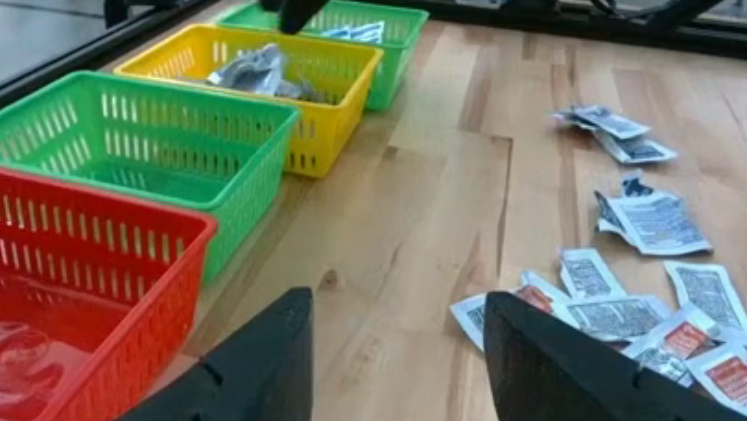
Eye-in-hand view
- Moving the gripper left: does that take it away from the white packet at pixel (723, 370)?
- Yes
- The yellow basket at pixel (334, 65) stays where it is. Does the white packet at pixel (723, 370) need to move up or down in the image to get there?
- Up
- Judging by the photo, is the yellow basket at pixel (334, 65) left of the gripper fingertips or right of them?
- Left
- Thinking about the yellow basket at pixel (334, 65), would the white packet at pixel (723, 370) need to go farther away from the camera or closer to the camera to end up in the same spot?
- Farther
